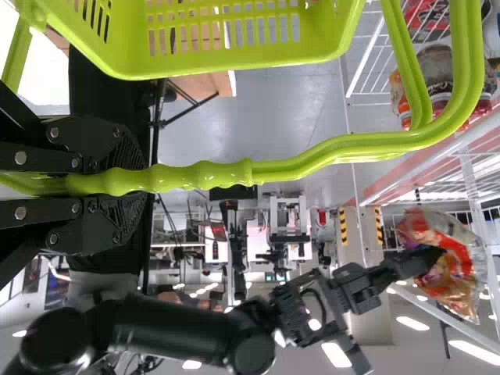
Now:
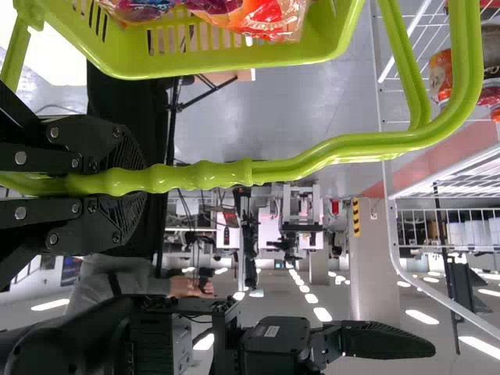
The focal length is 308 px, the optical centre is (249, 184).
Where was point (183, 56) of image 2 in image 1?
moved
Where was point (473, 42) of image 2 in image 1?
moved
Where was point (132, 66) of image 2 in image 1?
moved
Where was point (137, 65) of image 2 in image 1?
moved
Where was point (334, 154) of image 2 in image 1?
moved
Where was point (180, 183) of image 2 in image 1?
moved
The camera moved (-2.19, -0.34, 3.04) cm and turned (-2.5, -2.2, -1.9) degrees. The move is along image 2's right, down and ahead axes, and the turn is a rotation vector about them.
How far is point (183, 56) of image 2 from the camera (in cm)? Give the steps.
Same point in image 1: it moved, so can't triangulate
Estimated depth ≈ 35.6 cm
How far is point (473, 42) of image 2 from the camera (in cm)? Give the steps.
Same point in image 1: it moved, so can't triangulate
Estimated depth ≈ 15.8 cm
